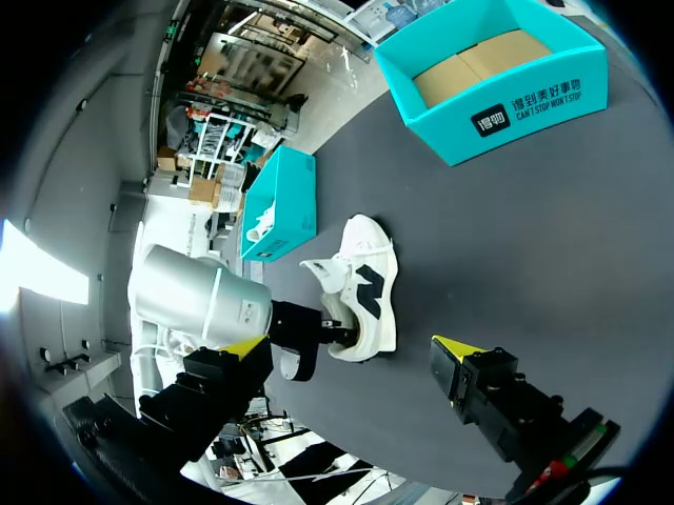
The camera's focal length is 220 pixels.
Input: the depth at the point at [368, 96]?
Output: 175.3 cm
Input: Please determine whether the point at [423, 88] is closer to the camera than the point at [470, 243]. (yes/no)
Output: no
Input: Measure the point at [275, 332] to the point at [341, 298], straight line.
Output: 13.3 cm
Input: i need the depth for the point at [296, 222]
Output: 60.7 cm
